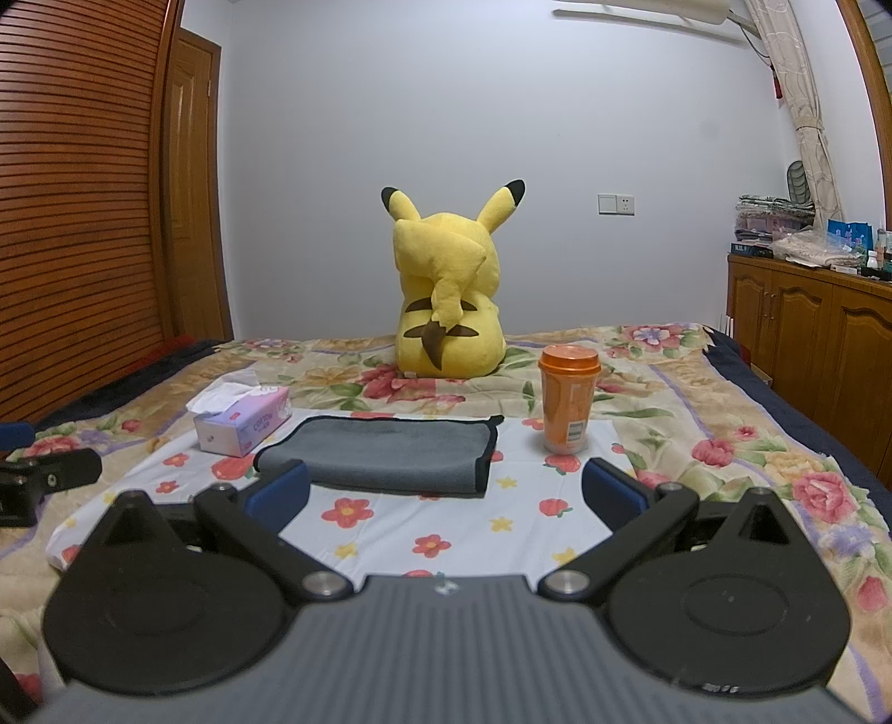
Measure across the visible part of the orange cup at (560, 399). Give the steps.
Real span ≈ 6.5 cm
Edges: (542, 399), (592, 399)
Span in the image = 592 - 542 = 50 px
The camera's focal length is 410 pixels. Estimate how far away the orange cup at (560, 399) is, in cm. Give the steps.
Depth = focal length * real span / span in the image = 410 * 6.5 / 50 = 53.3 cm
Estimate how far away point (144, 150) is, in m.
0.792
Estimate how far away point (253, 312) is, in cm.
202.0
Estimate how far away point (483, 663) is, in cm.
4.1
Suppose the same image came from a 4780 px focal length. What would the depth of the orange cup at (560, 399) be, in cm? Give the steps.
Depth = focal length * real span / span in the image = 4780 * 6.5 / 50 = 621.4 cm
